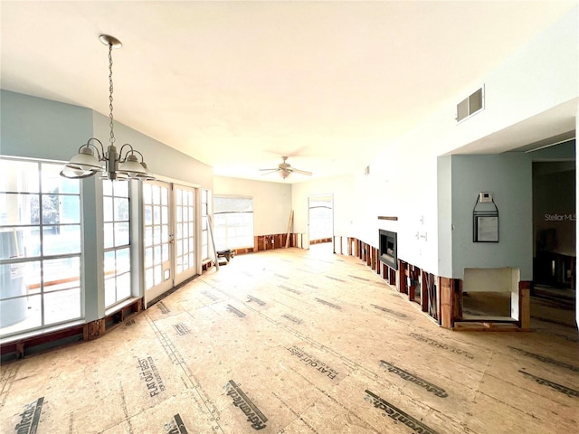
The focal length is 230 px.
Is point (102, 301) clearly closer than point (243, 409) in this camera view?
No

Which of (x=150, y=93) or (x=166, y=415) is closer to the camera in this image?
(x=166, y=415)

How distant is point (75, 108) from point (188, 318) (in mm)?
2940

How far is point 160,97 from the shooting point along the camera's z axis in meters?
2.40

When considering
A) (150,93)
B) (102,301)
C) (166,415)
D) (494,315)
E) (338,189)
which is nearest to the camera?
(166,415)

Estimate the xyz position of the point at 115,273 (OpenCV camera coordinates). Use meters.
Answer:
(-2.41, 0.78, 3.16)

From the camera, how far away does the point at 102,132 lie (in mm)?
2836

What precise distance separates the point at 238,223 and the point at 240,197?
935 millimetres

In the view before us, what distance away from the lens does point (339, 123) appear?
3143 mm

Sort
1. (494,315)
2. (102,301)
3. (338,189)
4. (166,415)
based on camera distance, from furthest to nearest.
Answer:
(338,189) > (494,315) > (102,301) > (166,415)

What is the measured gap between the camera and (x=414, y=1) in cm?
131

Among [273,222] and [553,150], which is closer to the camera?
[553,150]

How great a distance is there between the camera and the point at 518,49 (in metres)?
1.74

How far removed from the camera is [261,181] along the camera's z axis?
28.3 feet

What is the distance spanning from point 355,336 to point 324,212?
30.5 feet

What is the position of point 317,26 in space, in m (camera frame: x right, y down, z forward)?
(0.18, -1.24, 1.49)

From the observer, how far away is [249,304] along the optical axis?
3.71m

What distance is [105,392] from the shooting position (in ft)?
6.25

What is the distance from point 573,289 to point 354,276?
398cm

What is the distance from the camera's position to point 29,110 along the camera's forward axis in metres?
2.38

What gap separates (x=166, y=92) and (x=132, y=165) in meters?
0.96

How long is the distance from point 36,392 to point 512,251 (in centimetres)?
506

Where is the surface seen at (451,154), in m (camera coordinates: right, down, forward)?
(1.99, -0.77, 2.80)
